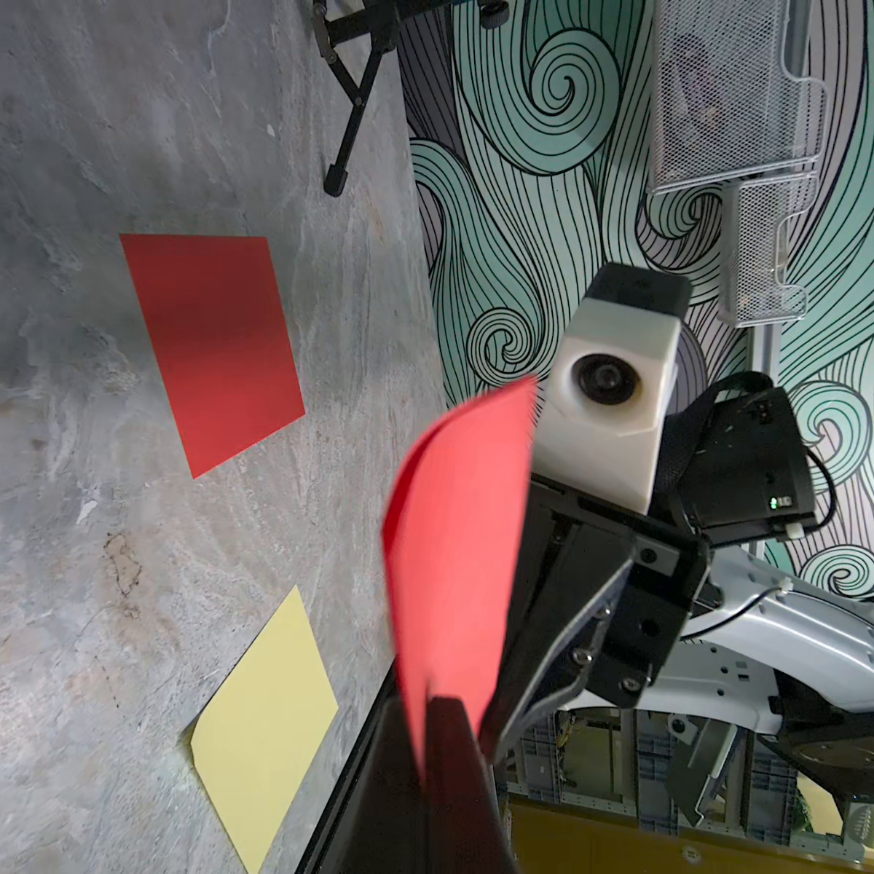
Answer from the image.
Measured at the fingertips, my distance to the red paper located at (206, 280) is 27.4 cm.
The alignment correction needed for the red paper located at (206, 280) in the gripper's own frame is 12.8 cm to the left and 3.8 cm up.
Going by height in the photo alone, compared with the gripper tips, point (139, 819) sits lower.
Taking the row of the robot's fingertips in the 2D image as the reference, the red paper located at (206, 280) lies above it.
